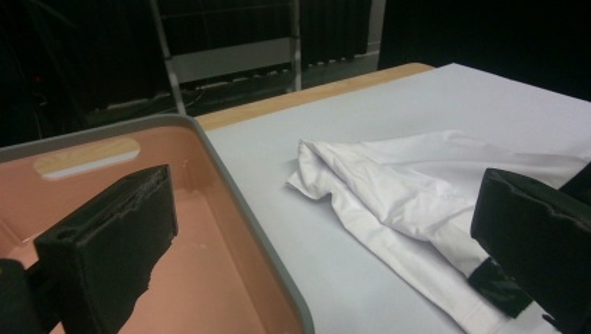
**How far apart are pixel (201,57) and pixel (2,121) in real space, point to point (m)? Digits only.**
0.891

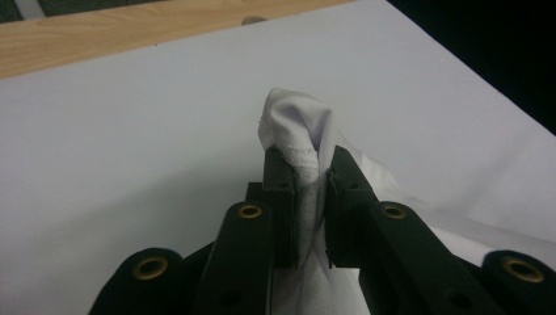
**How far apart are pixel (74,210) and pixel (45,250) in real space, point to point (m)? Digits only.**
0.027

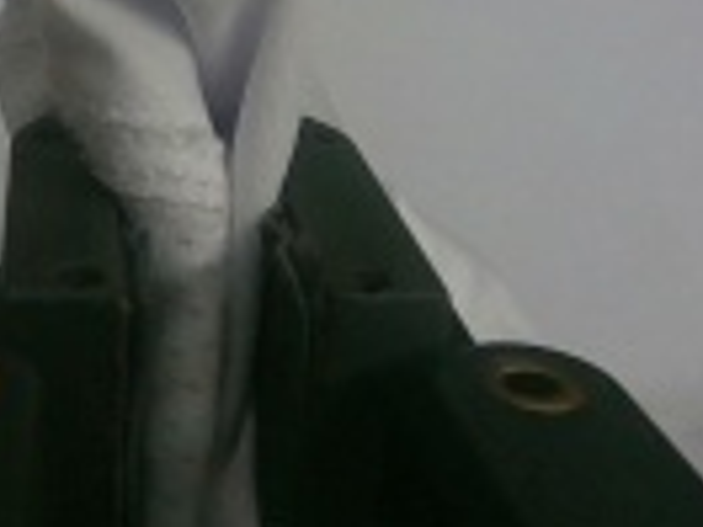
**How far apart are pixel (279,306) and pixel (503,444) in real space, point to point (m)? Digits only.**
0.023

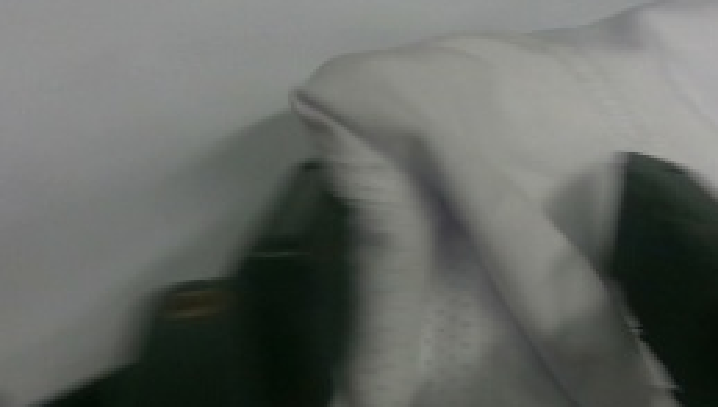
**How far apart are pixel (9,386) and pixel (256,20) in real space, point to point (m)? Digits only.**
0.079

